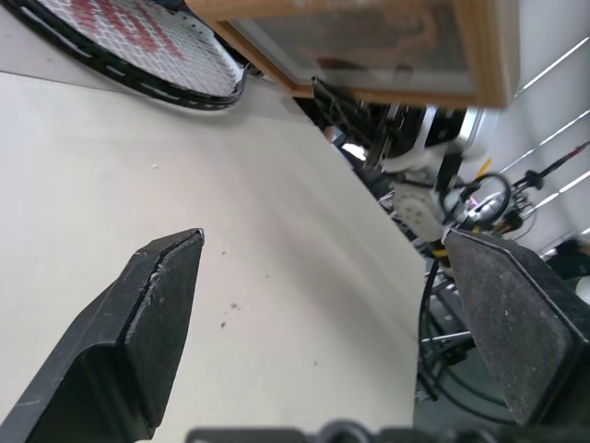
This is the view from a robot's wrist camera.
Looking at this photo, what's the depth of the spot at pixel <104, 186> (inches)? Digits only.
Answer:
8.9
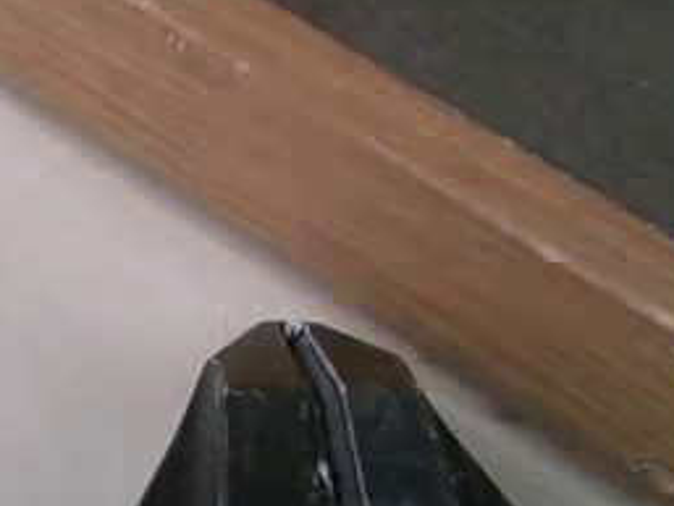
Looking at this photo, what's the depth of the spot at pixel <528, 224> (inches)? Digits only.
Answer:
3.6
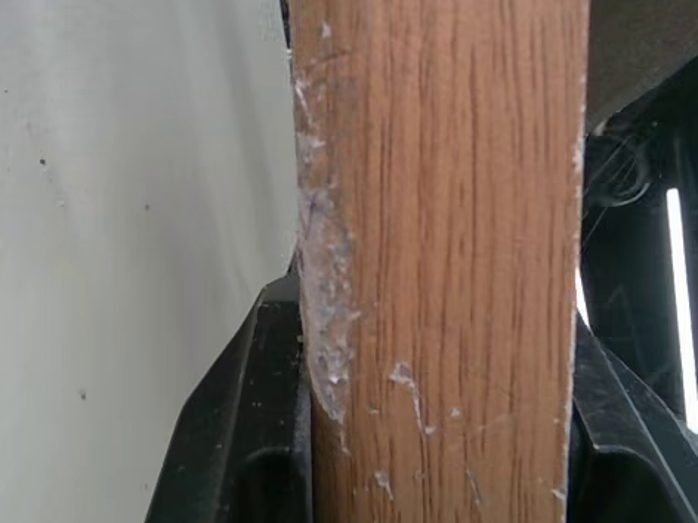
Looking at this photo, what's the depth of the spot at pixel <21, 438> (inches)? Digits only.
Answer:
6.7
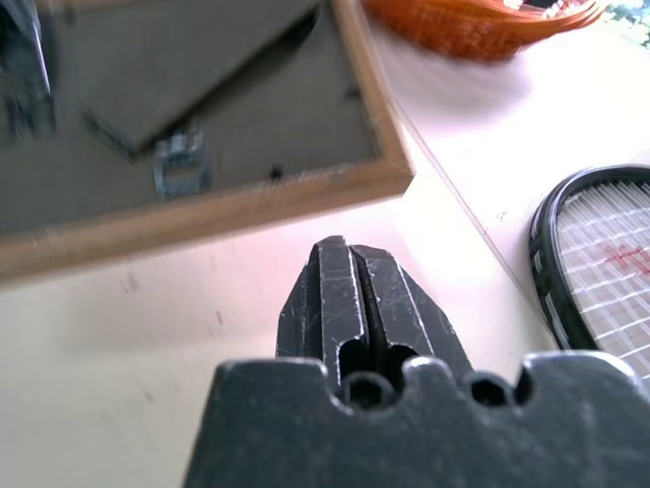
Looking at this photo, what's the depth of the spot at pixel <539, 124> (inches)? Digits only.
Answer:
13.7
